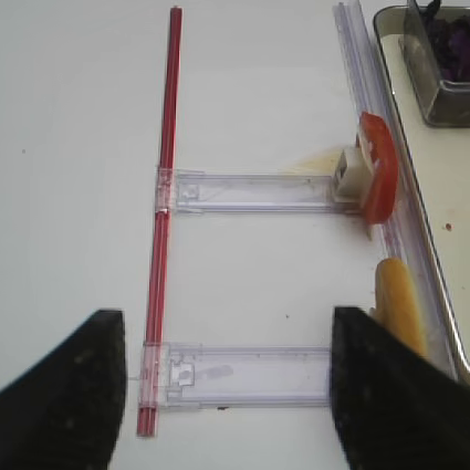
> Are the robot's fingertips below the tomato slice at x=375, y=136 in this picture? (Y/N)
Y
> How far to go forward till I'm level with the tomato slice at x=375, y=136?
26.5 cm
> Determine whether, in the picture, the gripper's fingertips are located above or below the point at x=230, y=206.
below
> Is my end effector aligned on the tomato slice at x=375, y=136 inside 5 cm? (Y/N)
N
